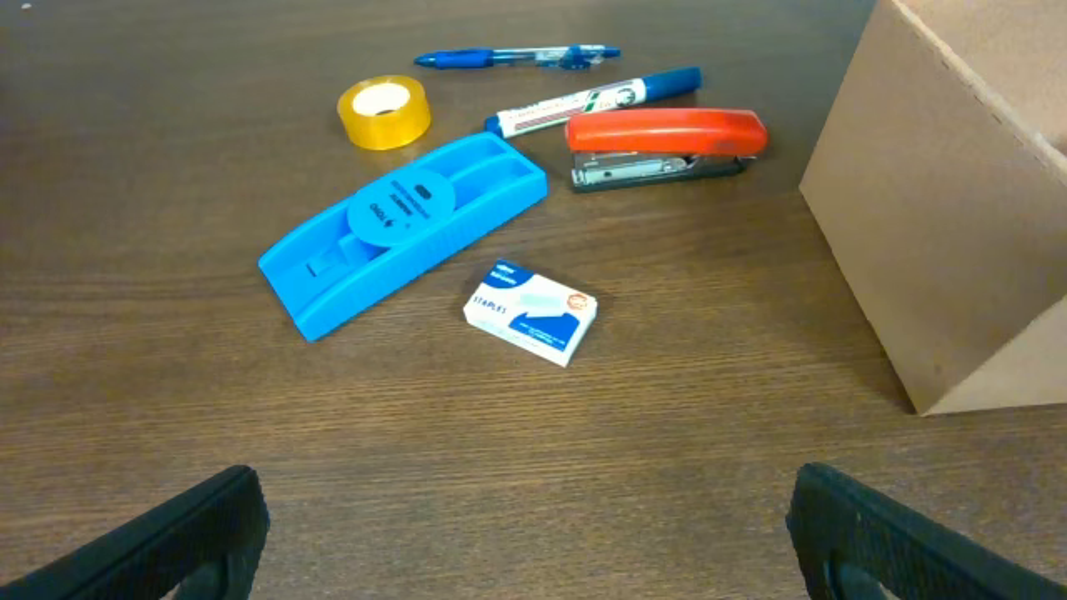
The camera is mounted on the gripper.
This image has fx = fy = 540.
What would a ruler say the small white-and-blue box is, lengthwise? 0.052 metres
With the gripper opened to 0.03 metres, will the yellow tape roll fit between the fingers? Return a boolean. false
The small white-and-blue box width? 0.032 metres
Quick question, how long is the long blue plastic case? 0.141 metres
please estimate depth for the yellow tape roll 0.338 metres
